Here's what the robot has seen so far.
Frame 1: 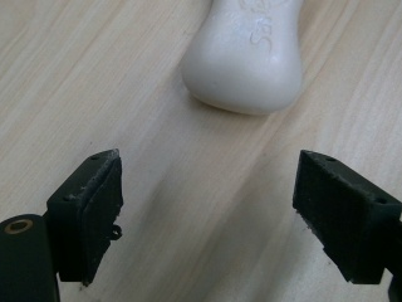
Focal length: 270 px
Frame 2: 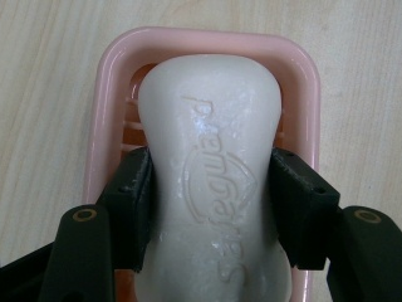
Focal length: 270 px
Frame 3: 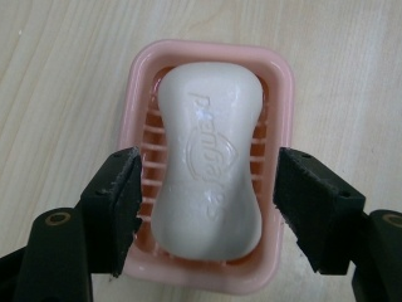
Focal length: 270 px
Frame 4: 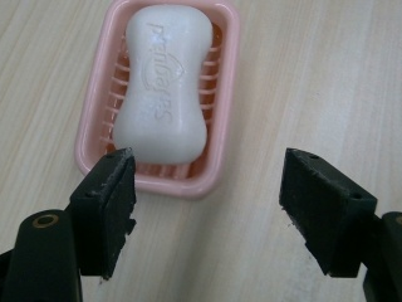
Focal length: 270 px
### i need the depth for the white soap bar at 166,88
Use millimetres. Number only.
139

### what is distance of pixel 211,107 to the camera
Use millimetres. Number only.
161

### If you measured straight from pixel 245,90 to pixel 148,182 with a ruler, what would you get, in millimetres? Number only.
92

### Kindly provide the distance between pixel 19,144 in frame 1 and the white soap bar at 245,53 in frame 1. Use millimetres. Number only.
118

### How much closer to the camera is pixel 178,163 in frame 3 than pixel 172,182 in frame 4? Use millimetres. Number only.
27

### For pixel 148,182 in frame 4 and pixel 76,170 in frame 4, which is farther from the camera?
pixel 76,170 in frame 4

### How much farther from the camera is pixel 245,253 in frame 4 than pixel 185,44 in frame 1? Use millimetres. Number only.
24

